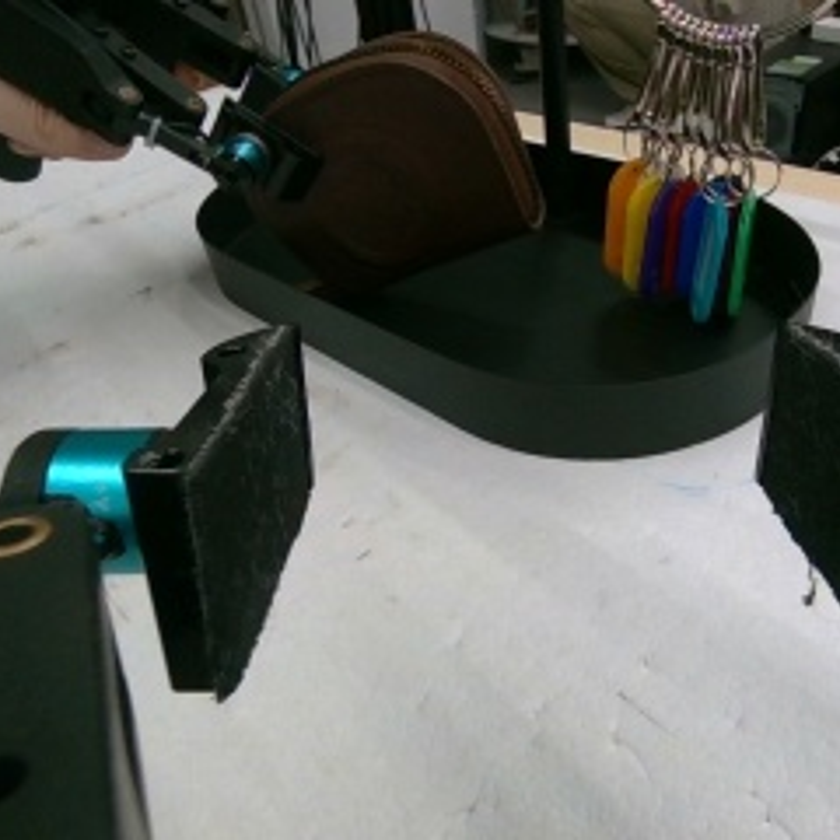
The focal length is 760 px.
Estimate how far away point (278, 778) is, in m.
0.172
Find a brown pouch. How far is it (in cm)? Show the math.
Pixel: (428, 194)
Edge pixels: (343, 56), (422, 265)
Span in the image = sqrt((422 - 343)**2 + (265 - 56)**2) = 223 px
Physical span ~ 8.0 cm
Depth = focal length * physical span / span in the image = 760 * 8.0 / 223 = 27.3 cm
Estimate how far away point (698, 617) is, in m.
0.191
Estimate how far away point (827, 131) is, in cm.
147.5
